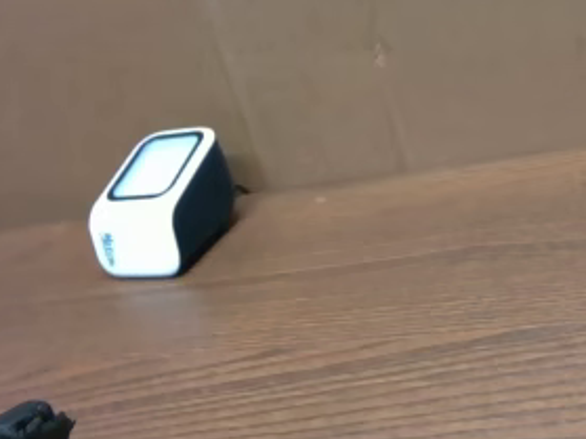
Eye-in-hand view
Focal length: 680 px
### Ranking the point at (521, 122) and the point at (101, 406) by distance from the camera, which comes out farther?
point at (521, 122)

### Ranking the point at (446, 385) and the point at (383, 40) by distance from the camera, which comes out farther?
point at (383, 40)

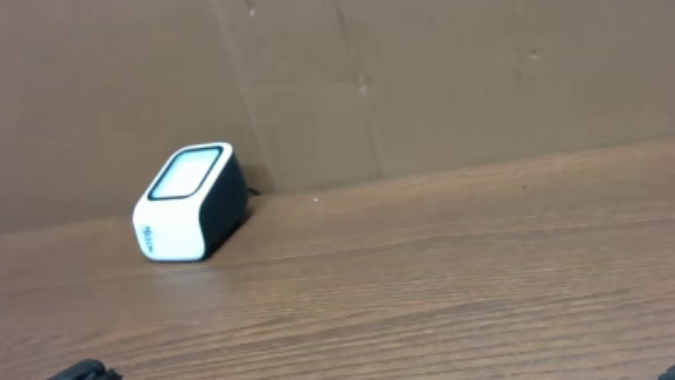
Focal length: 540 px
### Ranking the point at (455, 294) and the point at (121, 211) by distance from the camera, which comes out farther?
point at (121, 211)

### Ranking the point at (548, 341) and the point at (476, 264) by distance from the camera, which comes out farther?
point at (476, 264)

